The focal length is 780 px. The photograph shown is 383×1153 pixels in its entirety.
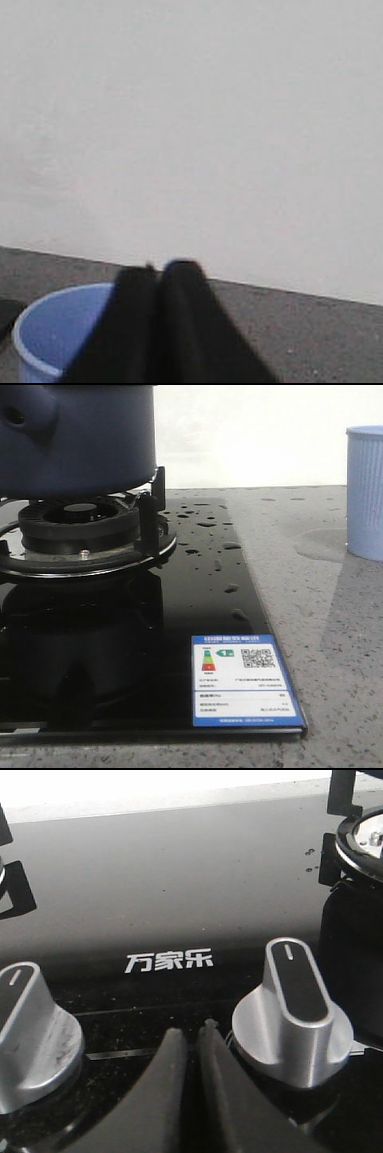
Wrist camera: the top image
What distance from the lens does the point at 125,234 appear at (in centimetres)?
63.7

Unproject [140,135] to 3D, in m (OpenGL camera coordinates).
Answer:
(-0.040, 0.044, -0.612)

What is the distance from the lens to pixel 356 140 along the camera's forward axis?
1.918ft

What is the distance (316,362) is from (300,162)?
5.91 inches

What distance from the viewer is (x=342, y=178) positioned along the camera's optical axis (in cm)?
59.4

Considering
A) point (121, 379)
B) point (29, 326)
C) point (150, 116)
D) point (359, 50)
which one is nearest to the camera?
point (121, 379)

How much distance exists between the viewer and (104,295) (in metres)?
0.352

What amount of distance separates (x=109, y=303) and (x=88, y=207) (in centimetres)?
54.2

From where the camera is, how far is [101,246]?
0.644 metres

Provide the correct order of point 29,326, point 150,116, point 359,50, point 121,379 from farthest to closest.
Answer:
point 150,116, point 359,50, point 29,326, point 121,379

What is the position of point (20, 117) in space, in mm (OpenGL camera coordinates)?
(-139, 59, -628)

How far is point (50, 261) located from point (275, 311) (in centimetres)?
18.4

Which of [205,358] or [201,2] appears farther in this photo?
[201,2]

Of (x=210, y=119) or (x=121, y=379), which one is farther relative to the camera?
(x=210, y=119)

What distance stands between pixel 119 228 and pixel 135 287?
53.6 centimetres

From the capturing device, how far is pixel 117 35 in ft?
1.956

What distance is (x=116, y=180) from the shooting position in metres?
0.626

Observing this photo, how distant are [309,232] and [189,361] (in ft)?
1.743

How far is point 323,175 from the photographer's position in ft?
1.958

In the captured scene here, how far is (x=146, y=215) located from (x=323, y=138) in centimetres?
15.2

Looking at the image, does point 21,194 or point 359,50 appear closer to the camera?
point 359,50

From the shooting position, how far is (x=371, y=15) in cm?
55.7

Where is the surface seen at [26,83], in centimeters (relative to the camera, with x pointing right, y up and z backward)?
(-13.2, 8.6, -61.9)
